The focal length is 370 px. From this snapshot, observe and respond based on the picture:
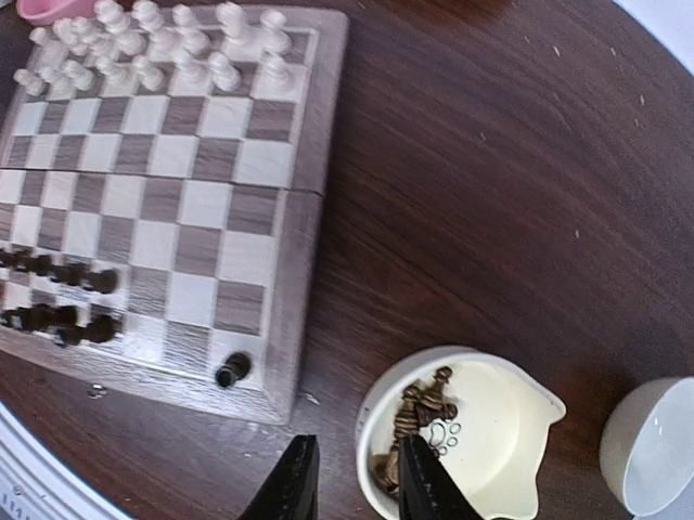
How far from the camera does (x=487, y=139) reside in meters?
0.25

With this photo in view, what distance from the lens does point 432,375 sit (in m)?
0.22

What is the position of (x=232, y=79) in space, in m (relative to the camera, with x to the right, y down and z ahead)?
(-0.078, -0.115, 0.212)

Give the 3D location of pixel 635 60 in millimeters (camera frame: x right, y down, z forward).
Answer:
(313, -218, 281)

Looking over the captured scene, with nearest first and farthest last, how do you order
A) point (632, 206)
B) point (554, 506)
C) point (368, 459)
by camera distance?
point (368, 459) → point (554, 506) → point (632, 206)

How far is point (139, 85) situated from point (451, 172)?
0.23m

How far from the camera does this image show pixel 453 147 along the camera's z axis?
0.825 ft

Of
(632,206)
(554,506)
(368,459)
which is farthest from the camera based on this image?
(632,206)

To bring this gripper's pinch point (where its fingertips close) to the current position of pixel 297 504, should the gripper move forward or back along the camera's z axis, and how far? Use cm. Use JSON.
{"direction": "back", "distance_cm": 2.7}

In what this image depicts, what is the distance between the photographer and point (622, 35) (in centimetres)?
28.4

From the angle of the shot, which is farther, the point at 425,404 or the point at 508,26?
the point at 508,26

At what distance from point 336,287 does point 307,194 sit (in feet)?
0.21

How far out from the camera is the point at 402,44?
0.841ft

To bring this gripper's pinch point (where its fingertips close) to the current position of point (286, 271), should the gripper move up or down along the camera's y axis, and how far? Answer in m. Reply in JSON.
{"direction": "up", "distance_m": 0.046}

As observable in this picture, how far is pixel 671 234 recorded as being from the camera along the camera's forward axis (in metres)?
0.27

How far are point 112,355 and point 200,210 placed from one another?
0.11 meters

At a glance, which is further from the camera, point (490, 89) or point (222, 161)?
point (490, 89)

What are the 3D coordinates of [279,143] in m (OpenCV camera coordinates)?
(-0.045, -0.070, 0.217)

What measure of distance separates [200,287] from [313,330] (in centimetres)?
7.7

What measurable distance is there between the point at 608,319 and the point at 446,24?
282 mm

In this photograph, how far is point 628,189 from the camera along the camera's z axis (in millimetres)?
263

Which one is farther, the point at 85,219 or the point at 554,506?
the point at 554,506

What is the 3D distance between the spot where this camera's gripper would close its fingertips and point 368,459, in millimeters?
128

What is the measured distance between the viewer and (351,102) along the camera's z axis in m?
0.25

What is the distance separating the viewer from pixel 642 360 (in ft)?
0.82

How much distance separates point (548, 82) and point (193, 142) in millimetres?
287

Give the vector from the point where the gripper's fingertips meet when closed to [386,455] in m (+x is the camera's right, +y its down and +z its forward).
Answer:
(0.020, 0.070, 0.116)
